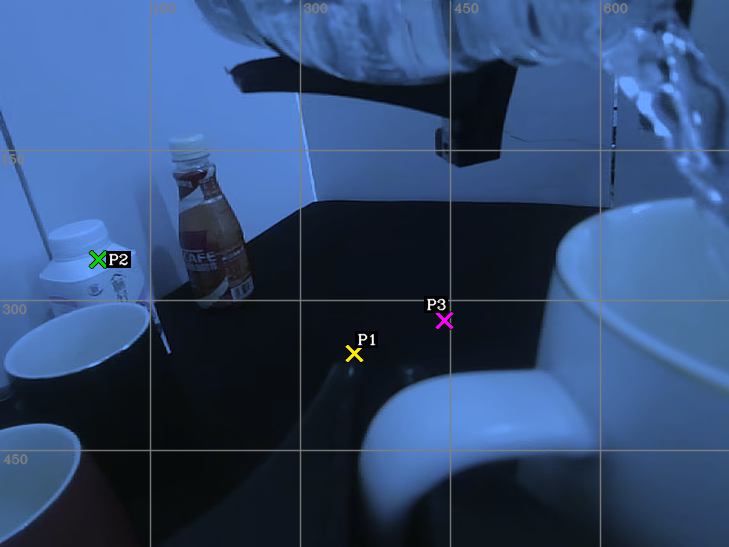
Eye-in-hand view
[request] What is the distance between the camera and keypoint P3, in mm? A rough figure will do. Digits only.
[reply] 458
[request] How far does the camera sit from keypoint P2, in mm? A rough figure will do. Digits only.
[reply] 414
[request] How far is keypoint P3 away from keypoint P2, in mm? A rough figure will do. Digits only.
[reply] 270
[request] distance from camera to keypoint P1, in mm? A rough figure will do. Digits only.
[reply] 430
